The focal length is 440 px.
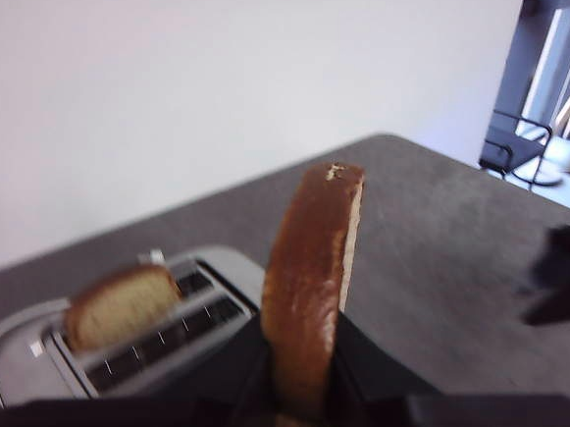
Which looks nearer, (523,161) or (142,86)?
(142,86)

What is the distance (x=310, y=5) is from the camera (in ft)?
3.001

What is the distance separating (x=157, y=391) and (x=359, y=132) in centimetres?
96.3

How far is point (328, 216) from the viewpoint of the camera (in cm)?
10.3

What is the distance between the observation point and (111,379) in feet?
1.212

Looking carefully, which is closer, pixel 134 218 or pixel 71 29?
pixel 71 29

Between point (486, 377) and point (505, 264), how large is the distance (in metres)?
0.261

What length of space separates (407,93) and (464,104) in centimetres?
35.4

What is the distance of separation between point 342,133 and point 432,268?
50.6cm

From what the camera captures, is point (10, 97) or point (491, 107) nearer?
point (10, 97)

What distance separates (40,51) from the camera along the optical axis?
0.658 metres

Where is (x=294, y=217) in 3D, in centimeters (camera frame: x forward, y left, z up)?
(10.4, -0.2, -0.1)

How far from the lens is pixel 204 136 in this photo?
2.936 feet

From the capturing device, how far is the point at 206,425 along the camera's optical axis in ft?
0.199

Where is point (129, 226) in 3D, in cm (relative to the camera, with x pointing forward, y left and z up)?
(86.0, 29.7, -2.5)

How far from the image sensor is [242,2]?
81.9cm

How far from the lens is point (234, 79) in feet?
2.887
